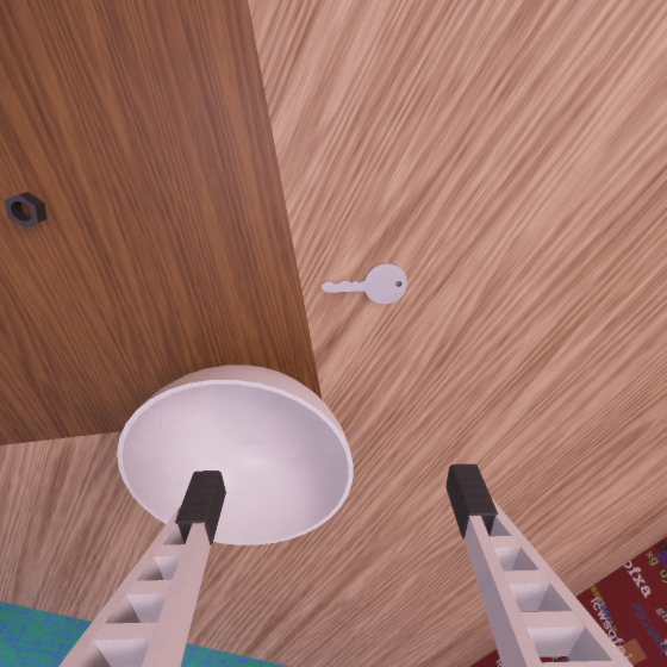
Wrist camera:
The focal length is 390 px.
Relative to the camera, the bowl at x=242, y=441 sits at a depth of 30.9 cm.
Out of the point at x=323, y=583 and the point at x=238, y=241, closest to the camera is the point at x=238, y=241.
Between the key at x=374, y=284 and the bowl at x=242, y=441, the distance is 16.4 cm.
